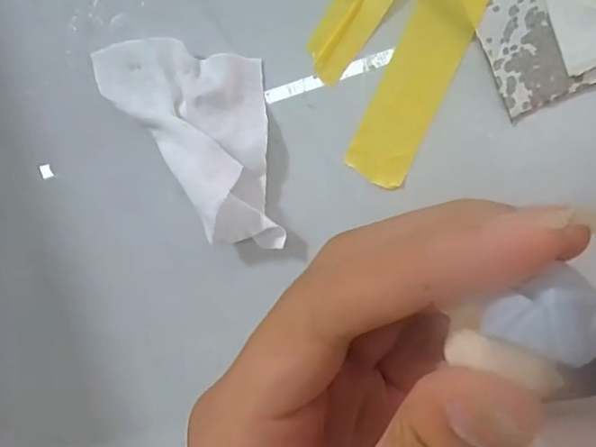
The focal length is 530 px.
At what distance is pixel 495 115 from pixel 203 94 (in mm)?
89

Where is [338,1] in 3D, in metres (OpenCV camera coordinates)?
(0.012, -0.068, 0.164)

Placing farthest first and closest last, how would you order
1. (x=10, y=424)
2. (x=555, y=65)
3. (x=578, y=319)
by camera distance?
1. (x=10, y=424)
2. (x=555, y=65)
3. (x=578, y=319)

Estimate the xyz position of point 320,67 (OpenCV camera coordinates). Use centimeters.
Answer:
(0.7, -4.9, 16.6)

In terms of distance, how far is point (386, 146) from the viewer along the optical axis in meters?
0.167

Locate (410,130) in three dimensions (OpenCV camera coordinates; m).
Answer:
(0.035, -0.029, 0.166)

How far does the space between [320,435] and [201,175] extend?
0.260 ft

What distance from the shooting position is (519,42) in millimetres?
157

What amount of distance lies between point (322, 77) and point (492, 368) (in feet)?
0.349

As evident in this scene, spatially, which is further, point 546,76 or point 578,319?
point 546,76

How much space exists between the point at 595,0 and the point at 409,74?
0.055 metres

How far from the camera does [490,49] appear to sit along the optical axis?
159mm

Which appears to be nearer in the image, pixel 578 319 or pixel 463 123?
pixel 578 319

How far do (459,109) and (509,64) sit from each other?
0.019m

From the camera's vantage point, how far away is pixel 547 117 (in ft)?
0.529

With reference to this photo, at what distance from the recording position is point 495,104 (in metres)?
0.162

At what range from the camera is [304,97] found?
168 mm

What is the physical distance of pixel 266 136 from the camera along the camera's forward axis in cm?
16.6

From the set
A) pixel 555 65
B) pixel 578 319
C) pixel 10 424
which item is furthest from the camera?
pixel 10 424

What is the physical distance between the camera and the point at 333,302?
0.306ft

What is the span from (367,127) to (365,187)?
1.9cm

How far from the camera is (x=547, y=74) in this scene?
6.21 inches

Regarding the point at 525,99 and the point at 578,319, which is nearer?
the point at 578,319
